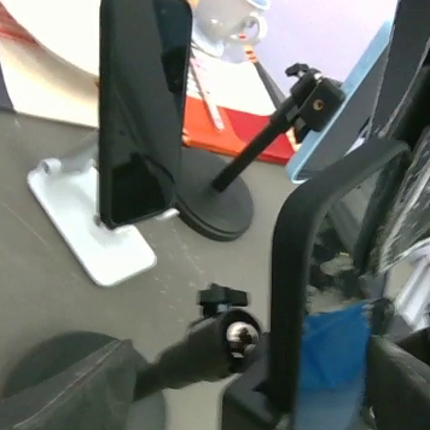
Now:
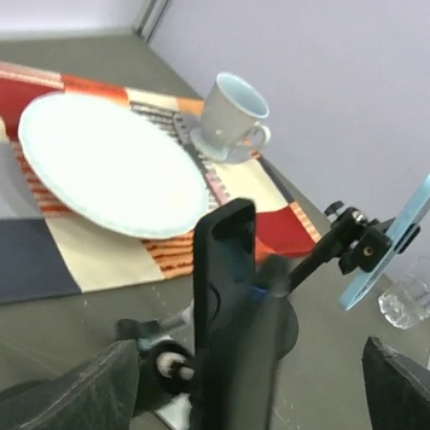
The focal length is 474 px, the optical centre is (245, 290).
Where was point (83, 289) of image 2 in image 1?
[17, 109]
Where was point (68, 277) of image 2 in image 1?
[3, 93]
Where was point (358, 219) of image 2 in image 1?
[317, 78]
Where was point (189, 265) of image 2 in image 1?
hidden
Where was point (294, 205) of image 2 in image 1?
hidden
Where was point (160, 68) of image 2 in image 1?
out of view
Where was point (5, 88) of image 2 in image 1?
out of view
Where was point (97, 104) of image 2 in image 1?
out of view
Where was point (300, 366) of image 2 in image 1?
[245, 256]
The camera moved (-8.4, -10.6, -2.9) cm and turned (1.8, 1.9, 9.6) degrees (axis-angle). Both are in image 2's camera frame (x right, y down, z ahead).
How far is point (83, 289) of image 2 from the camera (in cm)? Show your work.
Match in image 1: (17, 109)
Lens distortion: small
With the camera's turn undone = (17, 109) rotated by (-1.8, -1.9, -9.6) degrees = (-26, 165)
Parallax in y = 165 - 289 = -124 px
Pixels from centre = 165 - 290 = -125 px
Depth = (focal length * move down - pixels from centre * move ahead) / parallax = (474 * (-10.6) - (-125) * (-2.9)) / (-124) = (-5024.4 - 362.5) / (-124) = -5386.9 / (-124) = 43.4 cm
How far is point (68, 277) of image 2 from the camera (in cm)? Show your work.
Match in image 1: (3, 93)
Lens distortion: small
With the camera's turn undone = (3, 93) rotated by (-1.8, -1.9, -9.6) degrees = (-43, 151)
Parallax in y = 151 - 277 = -126 px
Pixels from centre = 151 - 290 = -139 px
Depth = (focal length * move down - pixels from centre * move ahead) / parallax = (474 * (-10.6) - (-139) * (-2.9)) / (-126) = (-5024.4 - 403.1) / (-126) = -5427.5 / (-126) = 43.1 cm
